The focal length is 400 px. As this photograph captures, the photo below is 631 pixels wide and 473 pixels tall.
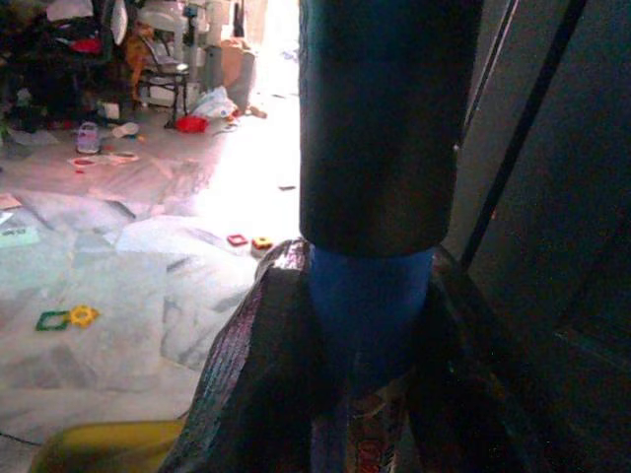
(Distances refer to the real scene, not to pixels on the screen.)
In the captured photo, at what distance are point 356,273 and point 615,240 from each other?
17.55 inches

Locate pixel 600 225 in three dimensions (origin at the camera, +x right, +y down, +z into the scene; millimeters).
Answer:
(284, -7, 403)

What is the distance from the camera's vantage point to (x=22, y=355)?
100.7cm

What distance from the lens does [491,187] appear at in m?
0.444

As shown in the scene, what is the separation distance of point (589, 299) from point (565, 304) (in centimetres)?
2.4

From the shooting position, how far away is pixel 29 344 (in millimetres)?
1036

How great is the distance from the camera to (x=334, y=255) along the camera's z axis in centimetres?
6.3

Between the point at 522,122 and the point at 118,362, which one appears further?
the point at 118,362

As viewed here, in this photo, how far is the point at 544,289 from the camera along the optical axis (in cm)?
45.3

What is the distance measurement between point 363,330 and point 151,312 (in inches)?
50.03

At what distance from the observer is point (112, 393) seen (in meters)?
0.955

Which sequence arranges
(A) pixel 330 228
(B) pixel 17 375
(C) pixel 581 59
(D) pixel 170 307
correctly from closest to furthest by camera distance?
(A) pixel 330 228 < (C) pixel 581 59 < (B) pixel 17 375 < (D) pixel 170 307

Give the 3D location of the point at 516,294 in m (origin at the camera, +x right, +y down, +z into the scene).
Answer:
(0.234, 0.073, 0.473)

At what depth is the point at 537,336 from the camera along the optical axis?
0.473 m

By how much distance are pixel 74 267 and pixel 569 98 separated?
1.423m

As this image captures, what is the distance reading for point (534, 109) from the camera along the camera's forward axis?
0.403m

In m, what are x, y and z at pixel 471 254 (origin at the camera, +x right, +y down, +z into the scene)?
(0.188, 0.027, 0.488)

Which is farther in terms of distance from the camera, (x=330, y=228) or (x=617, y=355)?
(x=617, y=355)

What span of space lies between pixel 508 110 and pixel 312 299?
0.404m

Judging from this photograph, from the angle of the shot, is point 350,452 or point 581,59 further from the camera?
point 581,59

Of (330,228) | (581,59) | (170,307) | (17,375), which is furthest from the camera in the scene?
(170,307)

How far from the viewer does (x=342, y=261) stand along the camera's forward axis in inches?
2.46

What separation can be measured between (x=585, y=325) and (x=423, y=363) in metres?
0.465
